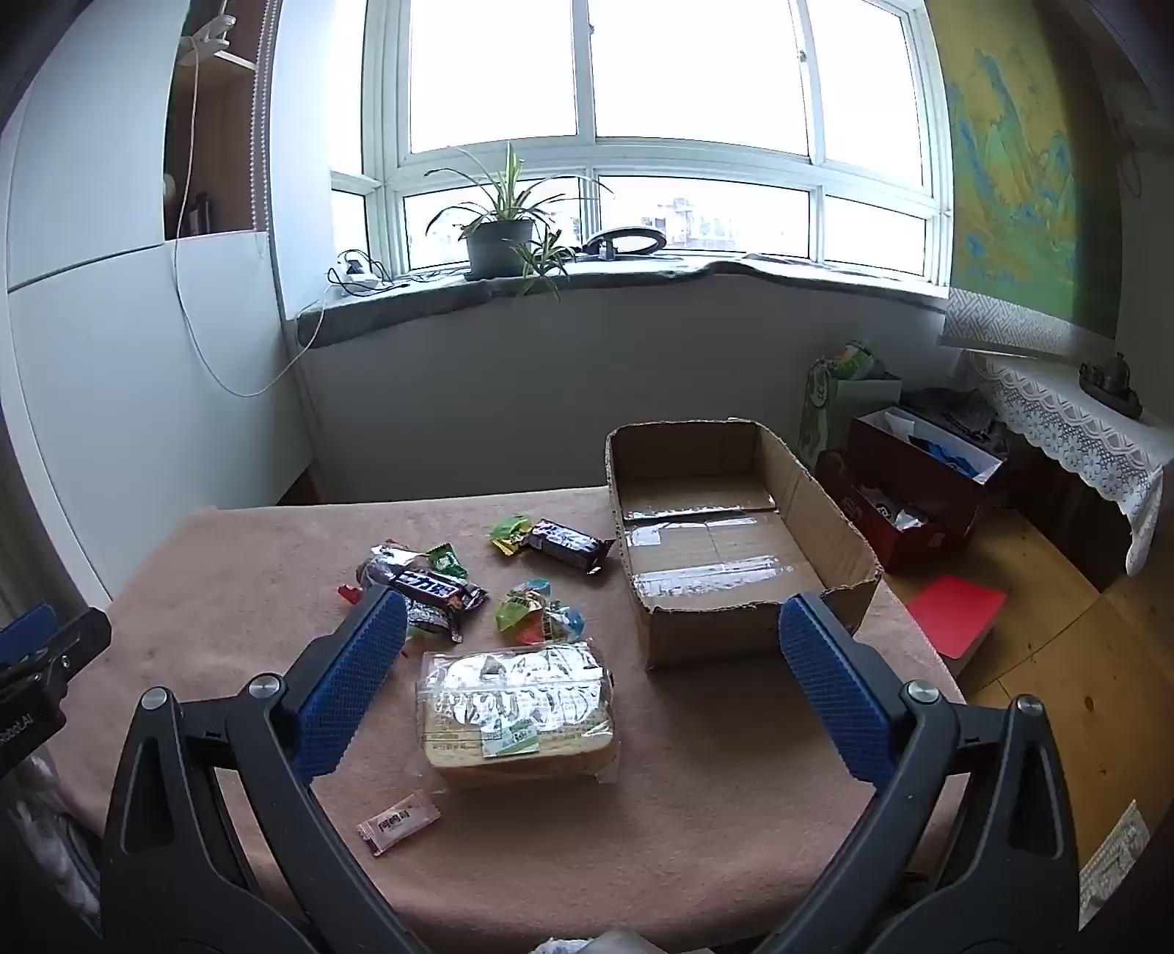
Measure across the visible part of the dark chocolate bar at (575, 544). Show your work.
Actual span: about 6.8 cm
Endpoints: (534, 526), (604, 558)
Span in pixels = sqrt((604 - 534)^2 + (558 - 526)^2) = 77 px
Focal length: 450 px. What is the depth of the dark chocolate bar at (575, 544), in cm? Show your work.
Distance = focal length * actual span / span in pixels = 450 * 6.8 / 77 = 39.7 cm
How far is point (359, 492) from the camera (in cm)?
93.9
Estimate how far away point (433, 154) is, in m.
1.223
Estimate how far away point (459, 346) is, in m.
0.814
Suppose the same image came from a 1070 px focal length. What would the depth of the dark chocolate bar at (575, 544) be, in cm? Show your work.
Distance = focal length * actual span / span in pixels = 1070 * 6.8 / 77 = 94.5 cm
